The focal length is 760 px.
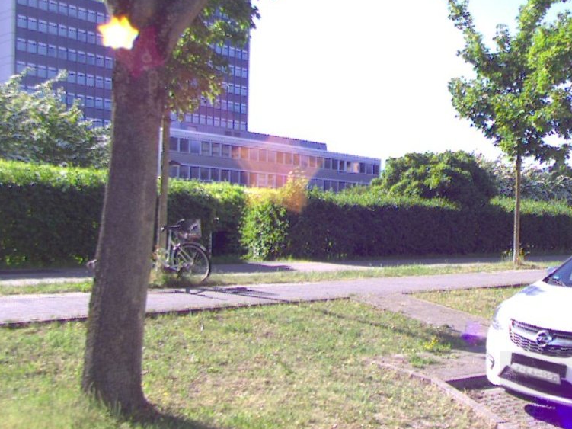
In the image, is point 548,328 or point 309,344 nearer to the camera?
point 548,328

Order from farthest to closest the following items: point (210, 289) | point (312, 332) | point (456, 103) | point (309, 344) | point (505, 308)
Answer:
point (456, 103)
point (210, 289)
point (312, 332)
point (309, 344)
point (505, 308)

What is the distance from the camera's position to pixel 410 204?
69.2 feet

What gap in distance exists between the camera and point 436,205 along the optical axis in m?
21.9

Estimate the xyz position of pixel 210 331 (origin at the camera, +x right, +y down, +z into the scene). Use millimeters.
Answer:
(-778, 1203, 8131)

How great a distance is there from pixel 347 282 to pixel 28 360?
6.62m

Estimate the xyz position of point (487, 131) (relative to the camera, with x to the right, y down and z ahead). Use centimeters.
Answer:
(504, -199, 1844)

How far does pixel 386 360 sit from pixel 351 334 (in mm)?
1216

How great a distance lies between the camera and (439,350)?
302 inches

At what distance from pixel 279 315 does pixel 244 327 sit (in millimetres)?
698

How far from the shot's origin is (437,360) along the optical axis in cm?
713

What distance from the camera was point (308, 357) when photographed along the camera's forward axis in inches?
284

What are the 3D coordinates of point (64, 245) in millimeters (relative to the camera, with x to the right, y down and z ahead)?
(-4046, 574, 14573)

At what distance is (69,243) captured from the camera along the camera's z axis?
14.6 metres

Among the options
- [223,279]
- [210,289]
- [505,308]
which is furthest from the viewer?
[223,279]

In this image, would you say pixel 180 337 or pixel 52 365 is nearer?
pixel 52 365

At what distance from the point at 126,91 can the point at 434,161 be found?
2014 centimetres

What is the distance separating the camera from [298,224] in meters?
18.3

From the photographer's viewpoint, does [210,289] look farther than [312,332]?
Yes

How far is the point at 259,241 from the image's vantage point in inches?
770

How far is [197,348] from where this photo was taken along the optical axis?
7366 mm

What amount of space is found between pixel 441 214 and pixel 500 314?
15905mm

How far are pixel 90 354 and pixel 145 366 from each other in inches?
56.0
